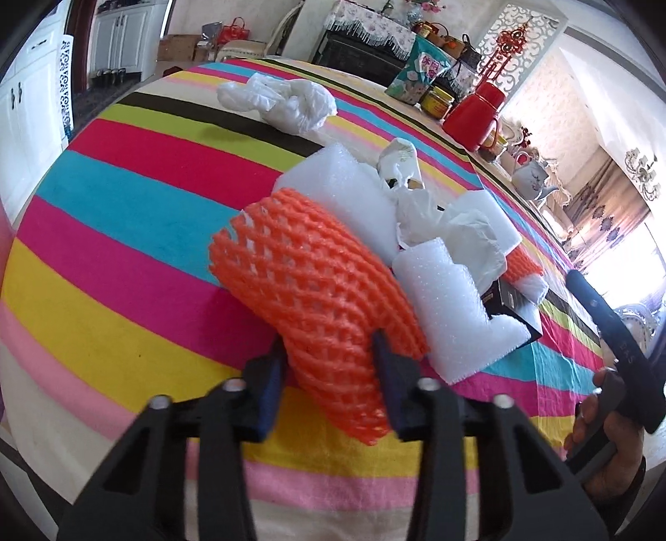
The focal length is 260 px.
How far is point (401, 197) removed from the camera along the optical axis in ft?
0.671

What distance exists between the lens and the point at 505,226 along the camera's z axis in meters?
0.190

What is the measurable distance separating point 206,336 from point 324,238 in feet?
0.267

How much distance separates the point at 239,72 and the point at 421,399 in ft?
1.793

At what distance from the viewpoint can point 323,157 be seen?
0.148 meters

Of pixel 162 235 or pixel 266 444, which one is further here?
pixel 162 235

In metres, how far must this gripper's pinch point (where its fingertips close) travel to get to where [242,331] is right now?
0.049

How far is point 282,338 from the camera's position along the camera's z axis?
0.356 feet

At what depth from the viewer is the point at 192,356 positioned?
11.4 cm

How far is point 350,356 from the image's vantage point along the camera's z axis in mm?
99

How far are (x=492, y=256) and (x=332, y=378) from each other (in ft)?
0.520

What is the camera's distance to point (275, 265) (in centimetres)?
10.2

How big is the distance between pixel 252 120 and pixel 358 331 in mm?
280

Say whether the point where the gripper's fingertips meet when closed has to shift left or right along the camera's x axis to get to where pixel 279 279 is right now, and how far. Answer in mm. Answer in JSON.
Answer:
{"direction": "left", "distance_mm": 21}

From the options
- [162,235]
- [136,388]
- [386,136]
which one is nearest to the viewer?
[136,388]

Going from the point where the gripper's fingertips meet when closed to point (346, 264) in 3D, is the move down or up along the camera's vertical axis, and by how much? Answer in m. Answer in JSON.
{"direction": "up", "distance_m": 0.039}

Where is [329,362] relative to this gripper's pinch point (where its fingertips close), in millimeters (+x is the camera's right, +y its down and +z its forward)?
(-1, 1, -33)

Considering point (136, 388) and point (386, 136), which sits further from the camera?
point (386, 136)

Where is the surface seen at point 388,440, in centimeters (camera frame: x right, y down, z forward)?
(3.4, 10.0, 12.8)

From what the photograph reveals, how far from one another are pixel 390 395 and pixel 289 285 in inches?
2.24

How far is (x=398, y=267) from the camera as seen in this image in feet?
0.435

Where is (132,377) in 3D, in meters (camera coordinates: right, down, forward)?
(-0.101, 0.052, 0.093)

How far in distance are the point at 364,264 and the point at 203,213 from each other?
12.4 centimetres

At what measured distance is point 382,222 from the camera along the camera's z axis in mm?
179

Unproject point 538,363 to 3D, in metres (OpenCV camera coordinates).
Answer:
(0.263, 0.115, 0.234)

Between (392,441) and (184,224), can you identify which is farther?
(184,224)

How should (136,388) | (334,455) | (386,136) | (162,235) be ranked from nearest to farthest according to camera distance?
1. (136,388)
2. (334,455)
3. (162,235)
4. (386,136)
